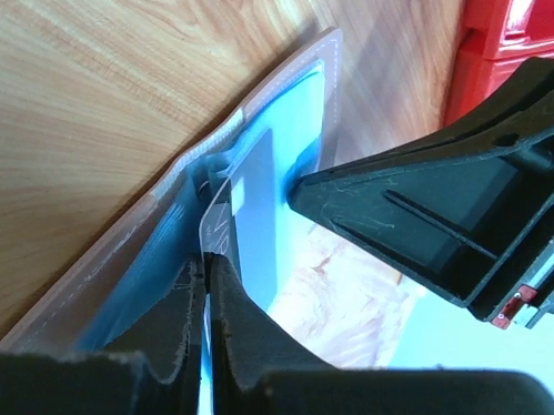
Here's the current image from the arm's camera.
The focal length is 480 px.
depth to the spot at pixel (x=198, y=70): 13.4 cm.
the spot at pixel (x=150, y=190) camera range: 13.2 cm.
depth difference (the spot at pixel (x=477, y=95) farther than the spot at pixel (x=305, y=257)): 13.8 cm.
